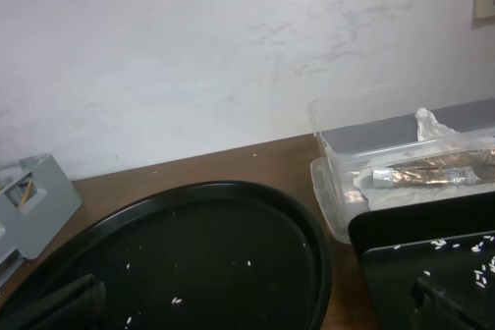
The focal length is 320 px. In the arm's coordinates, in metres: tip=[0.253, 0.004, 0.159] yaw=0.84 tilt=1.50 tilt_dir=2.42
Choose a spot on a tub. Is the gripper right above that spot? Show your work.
Tub: pixel (434, 147)
Where the gripper would land: below the image
Error right in the image ≈ 0.146 m
Error up in the image ≈ 0.191 m
Image right, in the arm's axes = (cos(yaw), sin(yaw)) = (cos(0.84), sin(0.84)) = (0.667, 0.745)
Image up, in the arm's axes = (-sin(yaw), cos(yaw)) = (-0.745, 0.667)
Move = error right · image right + error up · image up = 0.146 · (0.667, 0.745) + 0.191 · (-0.745, 0.667) = (-0.045, 0.236) m
Target = tip + move = (0.253, 0.004) + (-0.045, 0.236) = (0.208, 0.240) m
Distance to move = √((-0.045)² + 0.236²) = 0.240 m
Lined up (within 0.02 m)? 0.240 ≥ 0.02, so no
